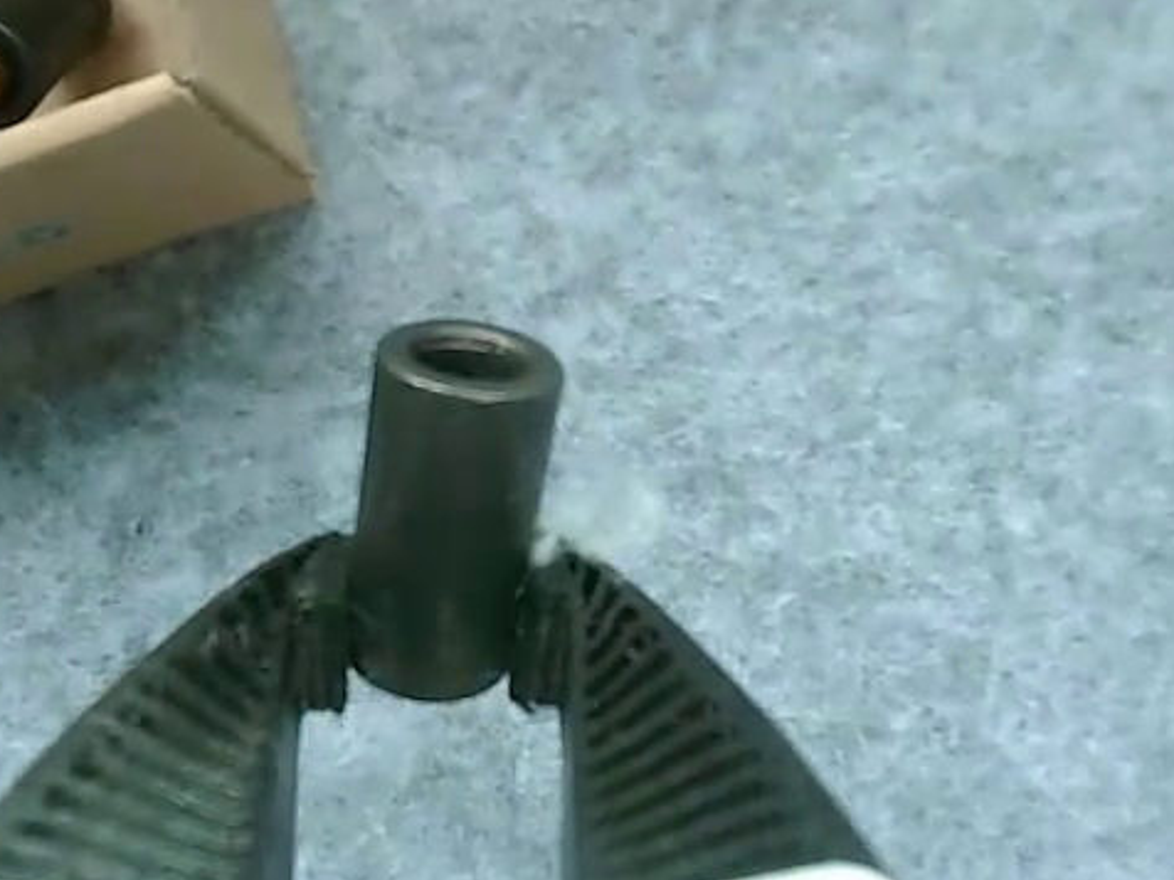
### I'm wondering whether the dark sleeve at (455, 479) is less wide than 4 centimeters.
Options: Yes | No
Yes

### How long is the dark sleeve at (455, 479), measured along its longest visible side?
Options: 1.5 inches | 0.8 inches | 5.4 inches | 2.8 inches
1.5 inches

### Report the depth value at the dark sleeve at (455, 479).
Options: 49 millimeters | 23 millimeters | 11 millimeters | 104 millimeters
104 millimeters

